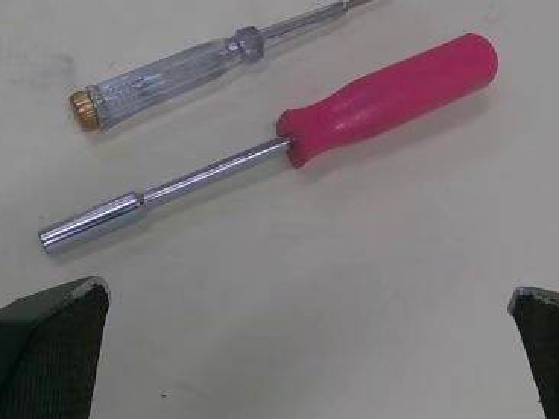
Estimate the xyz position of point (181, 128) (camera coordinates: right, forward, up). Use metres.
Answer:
(-0.035, 0.210, 0.028)

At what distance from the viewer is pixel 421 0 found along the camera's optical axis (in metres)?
0.246

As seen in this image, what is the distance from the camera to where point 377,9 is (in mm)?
240

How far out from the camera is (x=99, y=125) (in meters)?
0.202

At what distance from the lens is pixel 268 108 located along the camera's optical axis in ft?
0.719

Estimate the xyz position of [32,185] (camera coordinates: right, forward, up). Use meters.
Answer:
(-0.082, 0.195, 0.008)

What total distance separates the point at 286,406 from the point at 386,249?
6.6 centimetres

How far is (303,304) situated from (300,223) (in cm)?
2.8

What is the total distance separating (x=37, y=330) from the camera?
0.071 m

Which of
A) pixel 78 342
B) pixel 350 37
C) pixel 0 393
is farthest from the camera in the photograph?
pixel 350 37

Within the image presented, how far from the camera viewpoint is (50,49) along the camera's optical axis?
0.683 feet

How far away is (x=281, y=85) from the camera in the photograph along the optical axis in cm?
22.3

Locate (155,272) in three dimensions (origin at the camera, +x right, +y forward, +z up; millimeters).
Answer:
(-41, 195, -21)

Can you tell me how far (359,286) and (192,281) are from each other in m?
0.058

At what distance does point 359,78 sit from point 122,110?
83 mm

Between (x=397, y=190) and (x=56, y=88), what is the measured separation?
0.412ft

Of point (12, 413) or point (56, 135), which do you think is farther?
point (56, 135)

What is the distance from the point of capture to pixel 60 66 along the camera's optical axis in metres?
0.207

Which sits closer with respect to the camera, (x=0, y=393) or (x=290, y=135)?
(x=0, y=393)

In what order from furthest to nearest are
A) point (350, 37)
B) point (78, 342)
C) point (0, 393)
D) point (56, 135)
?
point (350, 37)
point (56, 135)
point (78, 342)
point (0, 393)

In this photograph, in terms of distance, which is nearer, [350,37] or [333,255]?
[333,255]

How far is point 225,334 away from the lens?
7.62 inches

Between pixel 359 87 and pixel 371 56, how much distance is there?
1.16 inches
